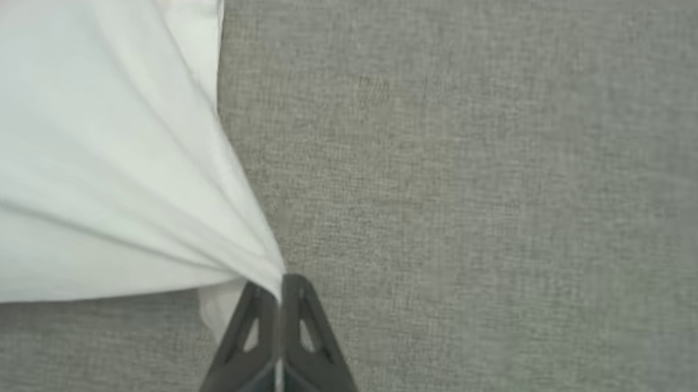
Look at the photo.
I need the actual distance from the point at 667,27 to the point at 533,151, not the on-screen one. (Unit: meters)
My estimate is 0.075 meters.
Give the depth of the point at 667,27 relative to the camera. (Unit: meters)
I'd estimate 0.199 meters.
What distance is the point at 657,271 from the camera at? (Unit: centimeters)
About 16.9 centimeters from the camera.
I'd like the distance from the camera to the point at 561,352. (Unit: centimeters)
Depth: 15.6 centimeters.
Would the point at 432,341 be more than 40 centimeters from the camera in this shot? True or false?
false
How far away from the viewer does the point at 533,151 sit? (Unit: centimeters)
Maybe 17.4 centimeters.
